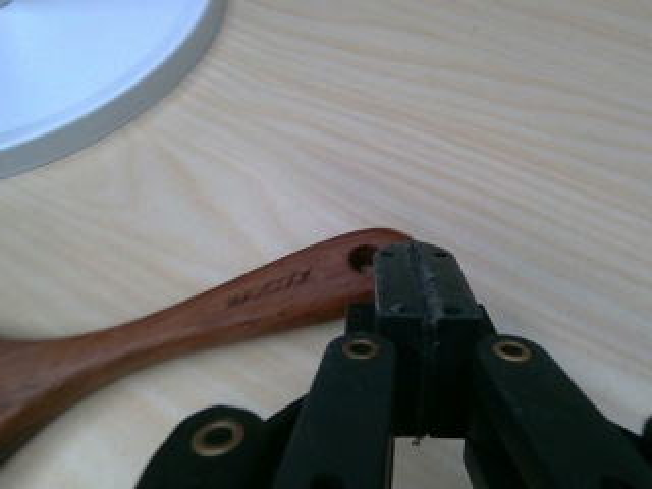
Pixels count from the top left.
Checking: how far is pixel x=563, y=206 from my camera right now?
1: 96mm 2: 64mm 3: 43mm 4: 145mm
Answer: 4: 145mm
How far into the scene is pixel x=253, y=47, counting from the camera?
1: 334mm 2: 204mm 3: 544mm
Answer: 2: 204mm
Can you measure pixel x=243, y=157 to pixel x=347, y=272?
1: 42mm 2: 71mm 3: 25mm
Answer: 2: 71mm
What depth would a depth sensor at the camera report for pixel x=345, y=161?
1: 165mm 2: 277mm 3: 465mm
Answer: 1: 165mm
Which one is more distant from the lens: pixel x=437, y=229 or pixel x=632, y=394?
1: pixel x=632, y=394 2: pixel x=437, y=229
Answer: 2: pixel x=437, y=229
